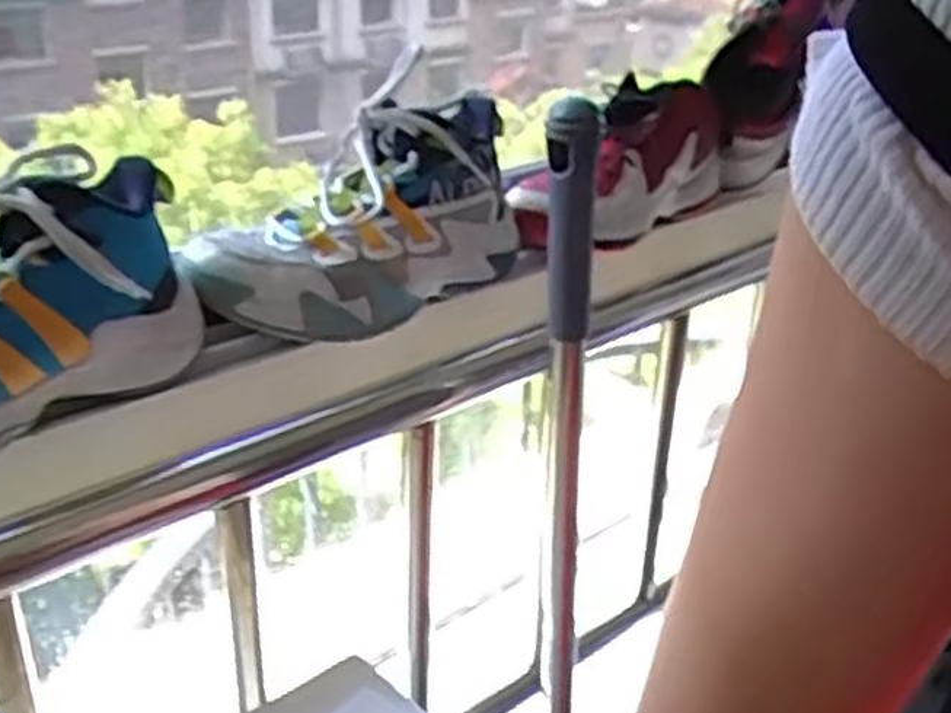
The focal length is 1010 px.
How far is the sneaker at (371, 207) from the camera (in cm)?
62.6
